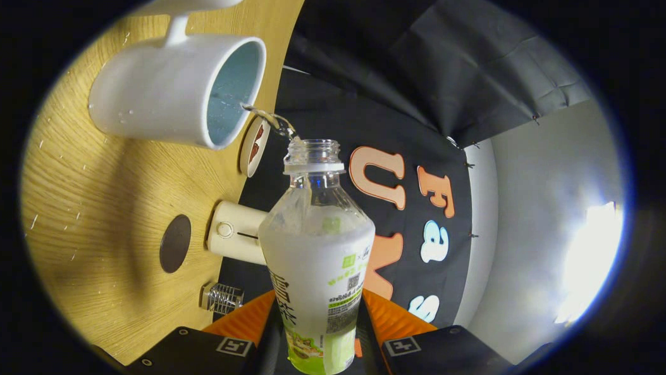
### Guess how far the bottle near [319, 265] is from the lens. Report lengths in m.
0.079

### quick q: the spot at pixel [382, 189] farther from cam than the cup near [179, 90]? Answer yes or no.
yes

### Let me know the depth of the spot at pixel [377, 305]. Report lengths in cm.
10.2

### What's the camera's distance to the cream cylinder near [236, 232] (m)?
0.359

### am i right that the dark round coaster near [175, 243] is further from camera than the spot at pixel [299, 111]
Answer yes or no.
no

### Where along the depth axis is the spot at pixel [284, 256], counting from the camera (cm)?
8.1

